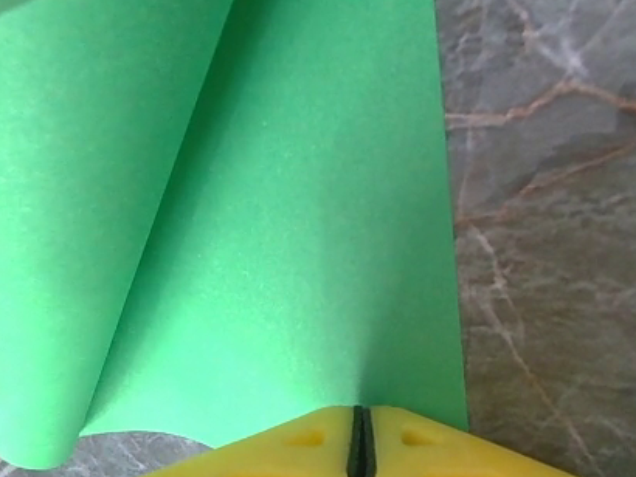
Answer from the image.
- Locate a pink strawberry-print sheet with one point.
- Pink strawberry-print sheet not found.
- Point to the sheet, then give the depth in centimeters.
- (252, 226), 8.8 cm
